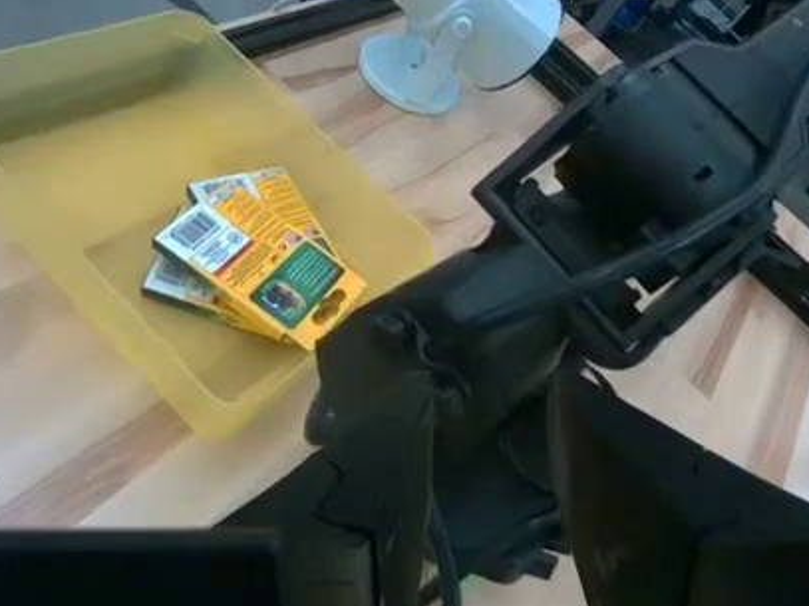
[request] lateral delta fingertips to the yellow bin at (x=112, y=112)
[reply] 24.2 centimeters to the left
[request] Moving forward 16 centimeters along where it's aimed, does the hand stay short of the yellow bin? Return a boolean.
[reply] true
